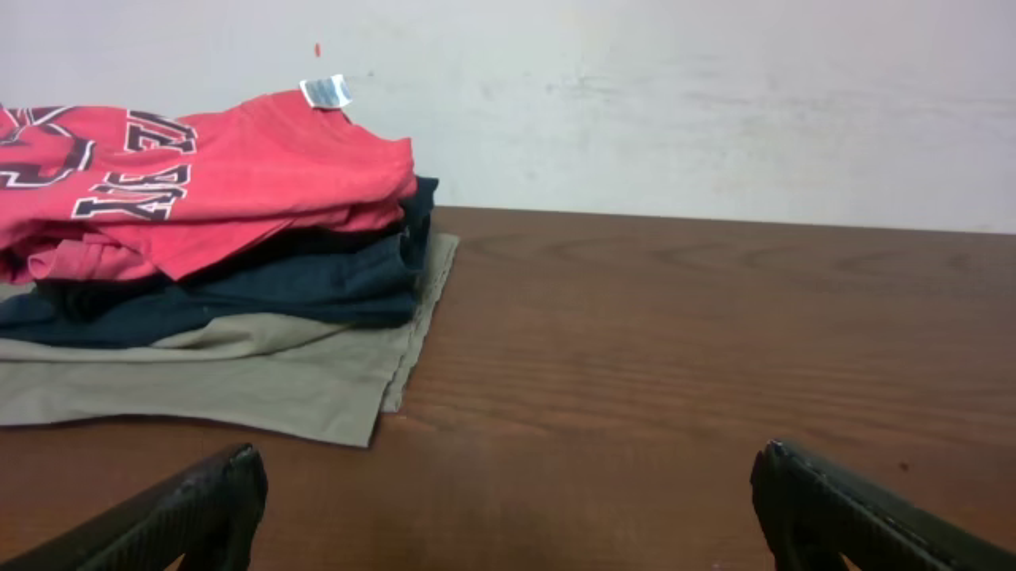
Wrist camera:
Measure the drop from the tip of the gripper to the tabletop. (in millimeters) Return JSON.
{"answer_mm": 165}
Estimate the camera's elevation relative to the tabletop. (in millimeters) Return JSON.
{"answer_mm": 243}
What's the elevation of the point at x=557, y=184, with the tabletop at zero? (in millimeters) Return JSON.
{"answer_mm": 33}
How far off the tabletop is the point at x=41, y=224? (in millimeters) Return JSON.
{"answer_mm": 109}
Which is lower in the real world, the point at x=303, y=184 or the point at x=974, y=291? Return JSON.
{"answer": "point at x=974, y=291"}
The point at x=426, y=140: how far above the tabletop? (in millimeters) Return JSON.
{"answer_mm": 74}
